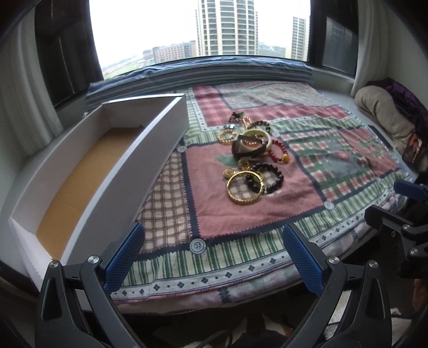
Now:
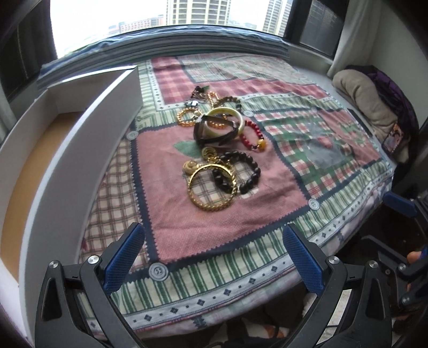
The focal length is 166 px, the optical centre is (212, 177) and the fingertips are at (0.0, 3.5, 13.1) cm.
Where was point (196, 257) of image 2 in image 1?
[229, 236]
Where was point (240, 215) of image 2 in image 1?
[265, 208]
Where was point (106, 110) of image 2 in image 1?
[160, 130]
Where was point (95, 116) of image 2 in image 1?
[151, 134]
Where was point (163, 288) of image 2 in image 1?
[199, 260]
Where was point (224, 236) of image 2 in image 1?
[252, 222]
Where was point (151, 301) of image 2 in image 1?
[186, 270]
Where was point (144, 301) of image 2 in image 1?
[181, 269]
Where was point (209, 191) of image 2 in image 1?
[242, 191]
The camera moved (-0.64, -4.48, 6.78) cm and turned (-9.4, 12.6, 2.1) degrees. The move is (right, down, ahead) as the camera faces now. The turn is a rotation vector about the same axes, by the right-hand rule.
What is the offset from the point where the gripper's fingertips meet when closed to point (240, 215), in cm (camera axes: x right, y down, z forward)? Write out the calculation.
Same point in image 1: (265, 208)
Lens distortion: small
With the camera's turn undone = (265, 208) rotated by (9.4, -12.6, -2.1) degrees = (227, 178)
Parallax in y = 178 - 215 = -37 px
Pixels from centre = 178 - 177 = 1 px
Depth = (focal length * move down - pixels from centre * move ahead) / parallax = (166 * (-4.48) - 1 * 6.78) / (-37) = (-743.68 - 6.78) / (-37) = -750.46 / (-37) = 20.3 cm
Right of the camera ~ 3.5 cm
Down from the camera ~ 4.8 cm
Offset = (right, down, depth) - fingertips = (3.5, 4.8, 20.3) - (0.0, 3.5, 13.1) = (3.5, 1.3, 7.2) cm
Would the fingertips close on that exact spot? no
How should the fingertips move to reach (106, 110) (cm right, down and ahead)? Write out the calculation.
Same point in image 1: (160, 130)
Lens distortion: too large to triangulate
Depth by eye ~ 19.8 cm
Right of the camera ~ -16.1 cm
Down from the camera ~ -10.1 cm
Offset = (right, down, depth) - fingertips = (-16.1, -10.1, 19.8) - (0.0, 3.5, 13.1) = (-16.1, -13.6, 6.7) cm
Would the fingertips close on that exact spot? no
